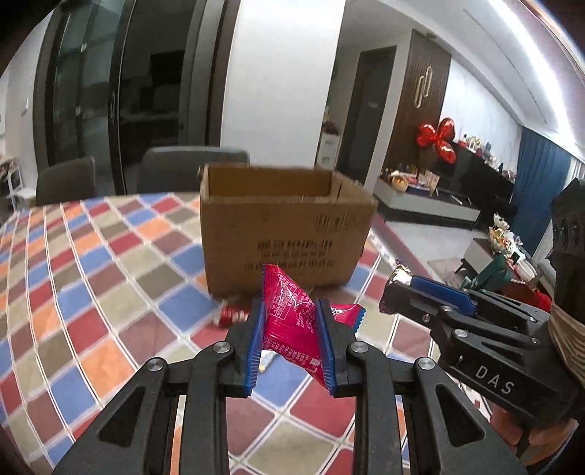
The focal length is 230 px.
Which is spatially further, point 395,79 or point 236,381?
point 395,79

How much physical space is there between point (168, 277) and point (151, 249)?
91 mm

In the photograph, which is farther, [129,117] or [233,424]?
[129,117]

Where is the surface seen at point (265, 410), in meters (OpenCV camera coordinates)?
(-0.026, 0.174, 0.196)

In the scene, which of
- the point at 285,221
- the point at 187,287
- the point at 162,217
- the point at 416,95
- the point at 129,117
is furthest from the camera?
the point at 416,95

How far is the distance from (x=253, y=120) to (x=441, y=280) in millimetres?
1866

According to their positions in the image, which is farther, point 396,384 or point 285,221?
point 285,221

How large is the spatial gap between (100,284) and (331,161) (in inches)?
142.61

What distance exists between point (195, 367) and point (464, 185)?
12.075 feet

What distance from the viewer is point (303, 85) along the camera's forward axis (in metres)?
1.036

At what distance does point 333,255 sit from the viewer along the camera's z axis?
0.320m

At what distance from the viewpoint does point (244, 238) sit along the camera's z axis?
0.261 m

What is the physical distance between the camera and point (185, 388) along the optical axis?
64 millimetres

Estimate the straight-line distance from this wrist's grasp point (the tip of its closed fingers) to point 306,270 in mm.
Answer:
196

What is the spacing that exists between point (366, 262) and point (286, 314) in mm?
352

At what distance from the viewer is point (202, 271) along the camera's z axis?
0.348 meters

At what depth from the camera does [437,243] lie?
2.100 m

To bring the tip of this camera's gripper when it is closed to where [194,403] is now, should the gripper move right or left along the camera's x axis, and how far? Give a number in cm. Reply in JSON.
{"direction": "left", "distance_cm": 2.8}

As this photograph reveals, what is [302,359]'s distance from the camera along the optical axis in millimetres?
111

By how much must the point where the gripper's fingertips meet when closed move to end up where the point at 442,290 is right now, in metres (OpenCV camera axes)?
(0.108, -0.005, 0.000)

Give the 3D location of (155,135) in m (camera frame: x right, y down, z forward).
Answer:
(-1.104, -0.929, 1.432)

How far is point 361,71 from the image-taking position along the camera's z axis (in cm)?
239.7

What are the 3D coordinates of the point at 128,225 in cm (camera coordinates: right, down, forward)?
(-36.7, -5.1, 41.3)

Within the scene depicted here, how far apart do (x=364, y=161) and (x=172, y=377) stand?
3113 millimetres

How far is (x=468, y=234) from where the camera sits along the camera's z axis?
2556mm

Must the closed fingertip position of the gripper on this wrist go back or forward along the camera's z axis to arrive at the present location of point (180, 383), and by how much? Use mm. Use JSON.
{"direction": "back", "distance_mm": 67}

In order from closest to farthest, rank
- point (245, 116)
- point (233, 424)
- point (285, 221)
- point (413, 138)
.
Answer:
point (233, 424) < point (285, 221) < point (245, 116) < point (413, 138)
